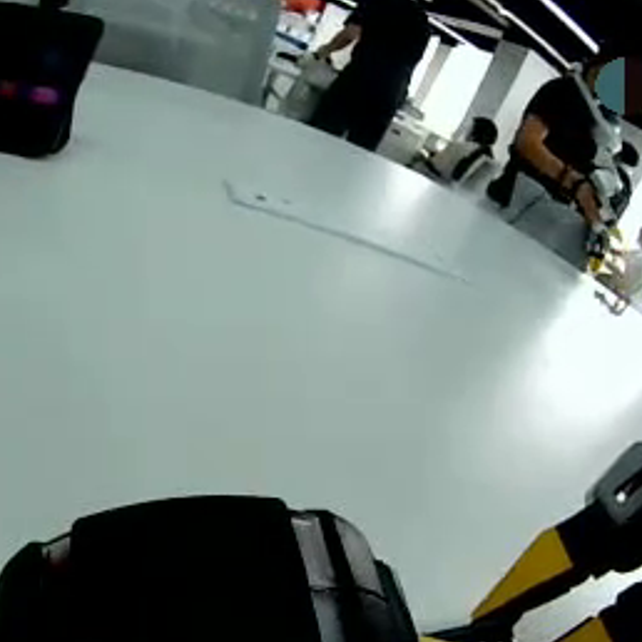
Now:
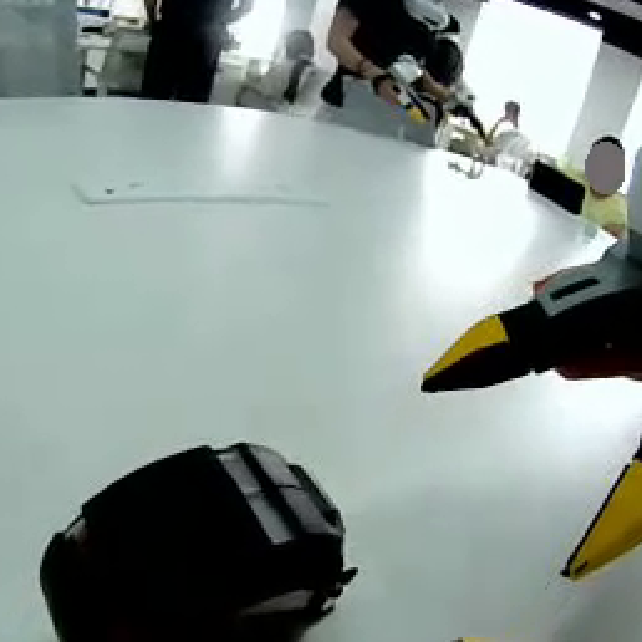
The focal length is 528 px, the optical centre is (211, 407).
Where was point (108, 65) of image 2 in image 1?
[293, 95]
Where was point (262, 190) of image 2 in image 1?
[412, 253]
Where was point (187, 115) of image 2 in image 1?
[357, 159]
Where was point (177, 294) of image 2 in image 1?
[297, 323]
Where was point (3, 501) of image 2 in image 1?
[20, 472]
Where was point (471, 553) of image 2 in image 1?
out of view
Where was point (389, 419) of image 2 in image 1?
[478, 533]
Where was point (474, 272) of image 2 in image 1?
[596, 406]
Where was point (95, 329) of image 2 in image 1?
[197, 327]
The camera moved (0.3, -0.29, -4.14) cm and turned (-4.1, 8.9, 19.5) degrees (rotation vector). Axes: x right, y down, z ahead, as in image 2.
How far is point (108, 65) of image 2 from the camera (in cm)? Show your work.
Same point in image 1: (293, 95)
Lens distortion: too large to triangulate
Depth by eye ≈ 254.4 cm
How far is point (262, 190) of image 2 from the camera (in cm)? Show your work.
Same point in image 1: (412, 253)
Lens distortion: too large to triangulate
Depth by eye ≈ 61.4 cm
